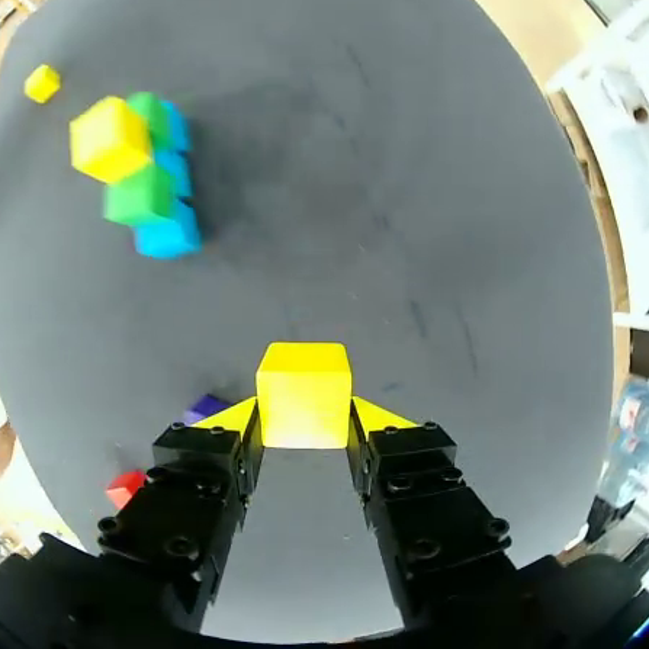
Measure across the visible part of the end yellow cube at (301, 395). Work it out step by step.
Actual size: about 3.0 cm
Edges: (257, 395), (350, 395)
Size in the image = 350 - 257 = 93 px
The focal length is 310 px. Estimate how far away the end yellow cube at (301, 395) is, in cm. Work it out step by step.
Depth = focal length * actual size / size in the image = 310 * 3.0 / 93 = 10.0 cm
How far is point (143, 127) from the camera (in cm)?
12.8
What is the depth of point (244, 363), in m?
0.201
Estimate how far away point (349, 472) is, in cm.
20.1
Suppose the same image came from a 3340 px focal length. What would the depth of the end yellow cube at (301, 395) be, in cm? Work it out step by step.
Depth = focal length * actual size / size in the image = 3340 * 3.0 / 93 = 107.7 cm
